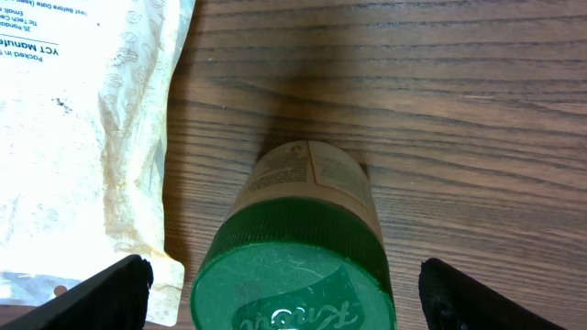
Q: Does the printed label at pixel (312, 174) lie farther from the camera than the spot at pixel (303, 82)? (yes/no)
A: No.
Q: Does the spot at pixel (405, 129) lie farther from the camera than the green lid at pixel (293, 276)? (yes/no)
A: Yes.
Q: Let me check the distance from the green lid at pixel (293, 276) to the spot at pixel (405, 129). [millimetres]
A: Somewhere around 99 millimetres.
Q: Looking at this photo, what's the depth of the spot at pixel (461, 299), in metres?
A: It's about 0.073 metres away.
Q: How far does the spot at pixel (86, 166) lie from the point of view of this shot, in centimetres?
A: Approximately 14.2 centimetres.
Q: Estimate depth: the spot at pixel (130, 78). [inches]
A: That's 5.0 inches.
